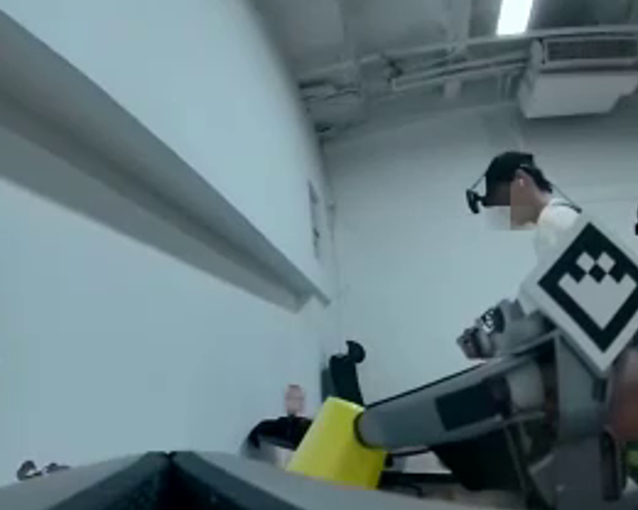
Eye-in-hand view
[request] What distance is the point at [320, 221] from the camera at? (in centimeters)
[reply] Maybe 291.5 cm.
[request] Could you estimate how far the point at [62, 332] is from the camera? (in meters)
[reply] Its depth is about 0.549 m.
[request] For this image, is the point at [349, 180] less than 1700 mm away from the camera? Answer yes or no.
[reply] No.
